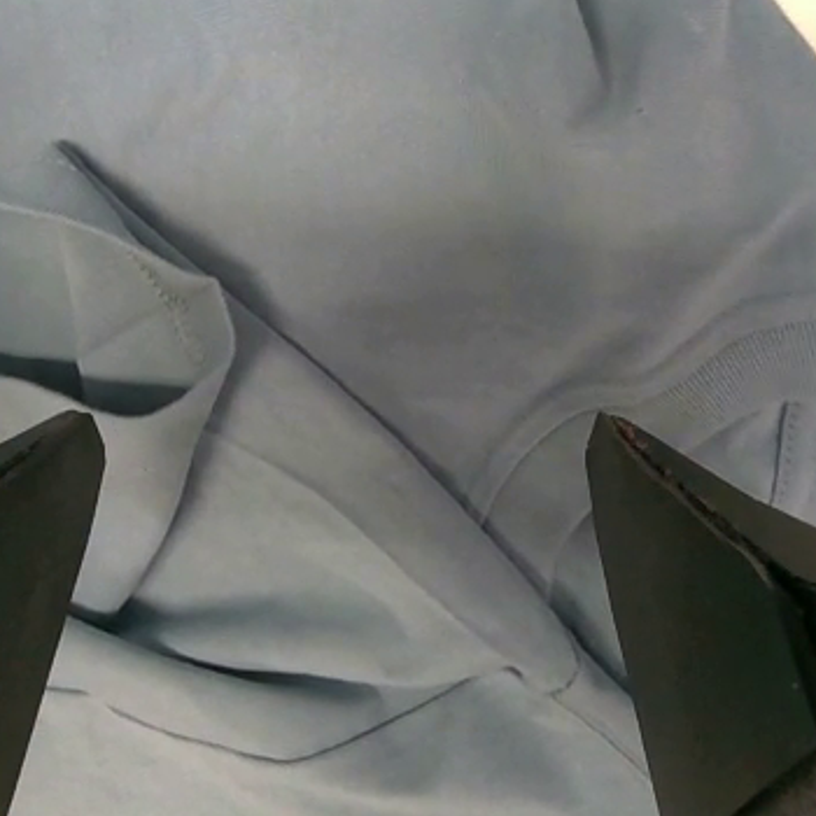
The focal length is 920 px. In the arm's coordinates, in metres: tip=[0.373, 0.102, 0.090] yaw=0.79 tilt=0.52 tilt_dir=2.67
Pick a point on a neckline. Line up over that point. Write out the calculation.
Neckline: at (730, 374)
Going straight down, the gripper lands at: (409, 288)
Error right in the picture ≈ 0.076 m
Error up in the picture ≈ -0.017 m
Picture right, in the arm's axes = (cos(yaw), sin(yaw)) = (cos(0.79), sin(0.79)) = (0.704, 0.710)
Picture up, in the arm's axes = (-sin(yaw), cos(yaw)) = (-0.710, 0.704)
Move = error right * picture right + error up * picture up = 0.076 * (0.704, 0.710) + (-0.017) * (-0.710, 0.704) = (0.066, 0.042) m
New position = tip + move = (0.373, 0.102) + (0.066, 0.042) = (0.439, 0.144) m
Distance to move = sqrt(0.066^2 + 0.042^2) = 0.078 m
Lined up already (within 0.02 m)? 0.078 >= 0.02, so no
